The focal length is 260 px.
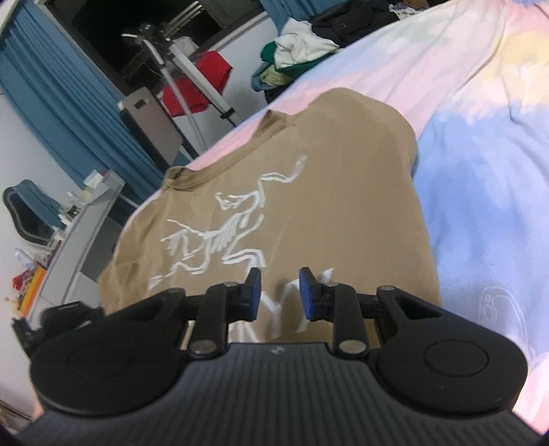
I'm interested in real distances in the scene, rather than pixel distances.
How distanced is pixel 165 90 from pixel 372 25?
110.5cm

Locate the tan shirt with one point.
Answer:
(274,191)

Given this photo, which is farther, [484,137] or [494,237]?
[484,137]

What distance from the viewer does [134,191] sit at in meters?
1.870

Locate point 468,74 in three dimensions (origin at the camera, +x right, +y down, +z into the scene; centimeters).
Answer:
(25.6, -19.3, 23.5)

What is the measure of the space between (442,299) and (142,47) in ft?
4.410

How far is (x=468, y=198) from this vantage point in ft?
0.530

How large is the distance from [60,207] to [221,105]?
160.0 centimetres

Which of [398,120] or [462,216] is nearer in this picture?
[462,216]

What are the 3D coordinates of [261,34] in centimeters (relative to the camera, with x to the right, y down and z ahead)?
(-11.6, -119.0, 136.4)

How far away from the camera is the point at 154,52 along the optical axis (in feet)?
2.966

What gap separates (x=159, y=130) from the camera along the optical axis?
106.2cm

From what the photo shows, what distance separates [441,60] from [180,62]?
3.394ft

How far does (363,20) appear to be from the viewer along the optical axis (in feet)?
2.875

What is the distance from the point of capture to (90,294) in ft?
3.362

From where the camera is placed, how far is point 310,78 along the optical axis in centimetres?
47.1

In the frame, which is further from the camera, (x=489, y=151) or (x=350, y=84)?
(x=350, y=84)

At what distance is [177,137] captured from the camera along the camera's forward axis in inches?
48.18

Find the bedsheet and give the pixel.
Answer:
(480, 144)
